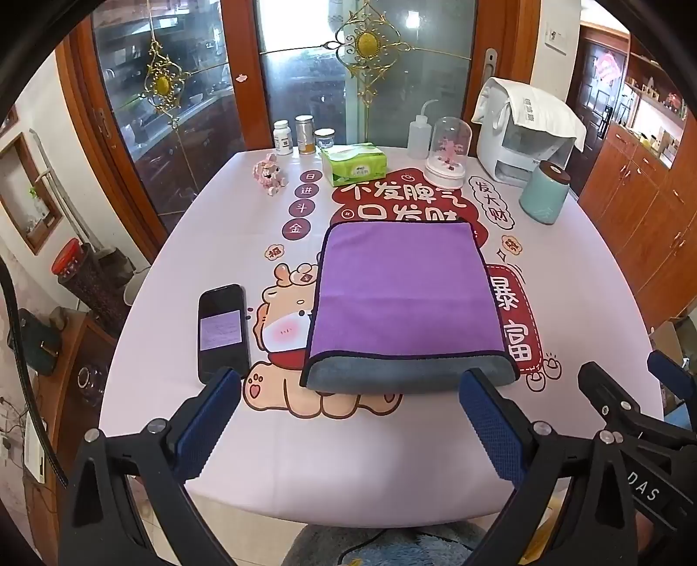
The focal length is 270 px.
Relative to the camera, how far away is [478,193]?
1.908 feet

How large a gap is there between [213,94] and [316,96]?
355mm

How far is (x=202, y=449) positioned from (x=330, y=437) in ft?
0.832

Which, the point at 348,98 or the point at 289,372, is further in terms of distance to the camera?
the point at 348,98

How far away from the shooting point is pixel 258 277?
0.436 m

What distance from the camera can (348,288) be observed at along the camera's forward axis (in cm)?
41.4

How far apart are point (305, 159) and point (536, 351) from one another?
2.354 feet

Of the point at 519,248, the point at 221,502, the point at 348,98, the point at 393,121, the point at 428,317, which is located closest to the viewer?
the point at 221,502

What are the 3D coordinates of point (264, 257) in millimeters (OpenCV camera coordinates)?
(-148, -68, 462)

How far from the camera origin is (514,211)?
54.8 centimetres

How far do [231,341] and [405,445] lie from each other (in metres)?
0.274

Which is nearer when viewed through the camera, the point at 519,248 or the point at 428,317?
the point at 428,317

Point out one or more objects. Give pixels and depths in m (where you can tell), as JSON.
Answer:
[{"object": "teal canister", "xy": [544, 191], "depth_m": 0.465}, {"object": "black phone", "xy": [222, 331], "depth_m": 0.366}, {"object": "purple towel", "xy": [405, 287], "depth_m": 0.412}, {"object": "pink toy", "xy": [269, 174], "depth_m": 0.543}, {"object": "glass dome", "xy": [448, 150]}, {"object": "green tissue box", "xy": [354, 163], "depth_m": 0.549}]

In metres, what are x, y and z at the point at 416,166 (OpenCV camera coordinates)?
(0.189, -0.347, 0.650)

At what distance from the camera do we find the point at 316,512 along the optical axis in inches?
9.29

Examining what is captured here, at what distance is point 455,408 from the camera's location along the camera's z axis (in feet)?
1.005

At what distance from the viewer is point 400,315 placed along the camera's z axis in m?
0.383

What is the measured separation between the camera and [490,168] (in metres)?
0.611
